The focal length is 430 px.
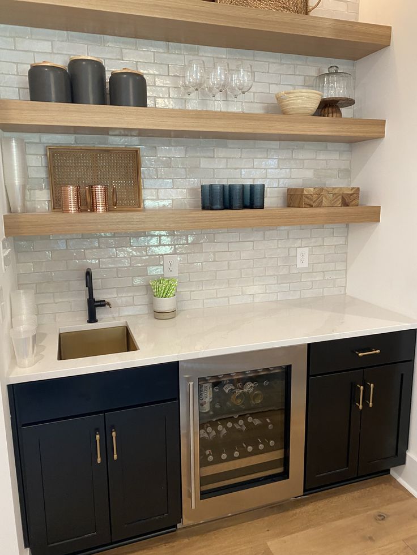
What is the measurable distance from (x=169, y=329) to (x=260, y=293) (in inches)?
28.5

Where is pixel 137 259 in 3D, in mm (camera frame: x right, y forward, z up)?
(-387, 2381, 96)

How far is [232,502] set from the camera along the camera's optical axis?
6.90 ft

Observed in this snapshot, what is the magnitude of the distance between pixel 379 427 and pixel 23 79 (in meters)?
2.50

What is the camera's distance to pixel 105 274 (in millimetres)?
2334

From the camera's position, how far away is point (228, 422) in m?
2.13

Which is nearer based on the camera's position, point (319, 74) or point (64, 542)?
point (64, 542)

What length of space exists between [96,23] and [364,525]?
269cm

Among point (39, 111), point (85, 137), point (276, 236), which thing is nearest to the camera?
point (39, 111)

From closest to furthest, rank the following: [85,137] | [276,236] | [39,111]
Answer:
[39,111], [85,137], [276,236]

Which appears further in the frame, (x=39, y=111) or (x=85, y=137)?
(x=85, y=137)

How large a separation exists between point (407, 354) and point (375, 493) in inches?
30.3

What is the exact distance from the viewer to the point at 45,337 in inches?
82.3

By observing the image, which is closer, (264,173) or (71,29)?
(71,29)

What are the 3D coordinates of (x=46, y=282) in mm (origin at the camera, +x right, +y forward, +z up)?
(-835, 2232, -23)

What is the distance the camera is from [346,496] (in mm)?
2305

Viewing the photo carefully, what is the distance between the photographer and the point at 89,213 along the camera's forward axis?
197 cm

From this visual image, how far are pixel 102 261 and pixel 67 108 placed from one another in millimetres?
794

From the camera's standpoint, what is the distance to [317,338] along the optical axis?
207 centimetres

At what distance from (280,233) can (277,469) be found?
52.1 inches

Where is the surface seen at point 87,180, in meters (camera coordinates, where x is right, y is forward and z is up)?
(-0.61, 2.20, 0.49)

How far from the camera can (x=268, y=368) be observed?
2049mm

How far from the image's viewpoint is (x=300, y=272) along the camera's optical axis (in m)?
2.73
